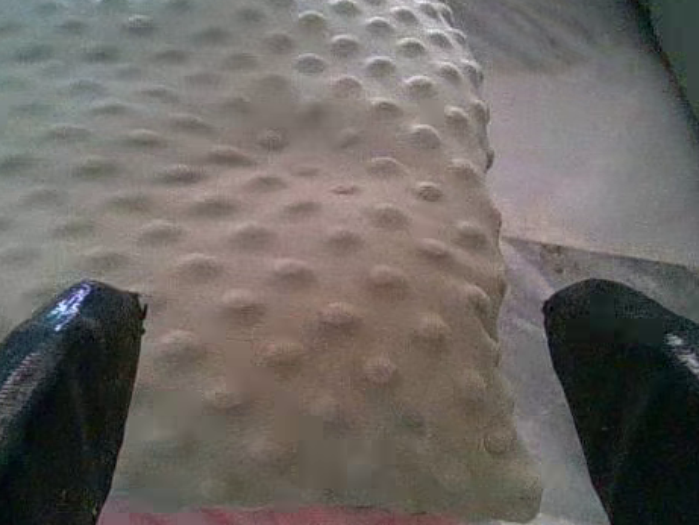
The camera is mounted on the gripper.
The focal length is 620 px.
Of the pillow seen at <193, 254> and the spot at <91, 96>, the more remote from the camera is the spot at <91, 96>.
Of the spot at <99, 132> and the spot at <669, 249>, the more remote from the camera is the spot at <669, 249>.
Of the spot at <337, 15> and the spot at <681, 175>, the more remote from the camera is the spot at <681, 175>.
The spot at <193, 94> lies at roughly 9 inches from the camera.
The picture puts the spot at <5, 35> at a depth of 9 inches.
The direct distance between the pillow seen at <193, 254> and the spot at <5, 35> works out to 6 inches.
